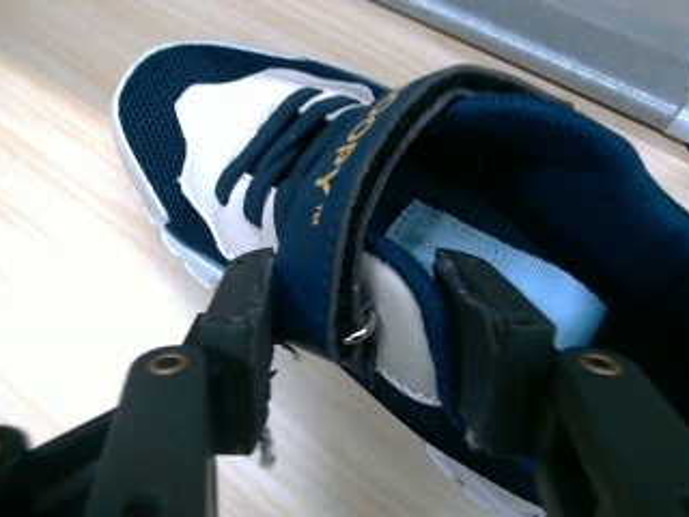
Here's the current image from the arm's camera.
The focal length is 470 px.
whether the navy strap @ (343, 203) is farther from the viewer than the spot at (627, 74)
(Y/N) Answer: N.
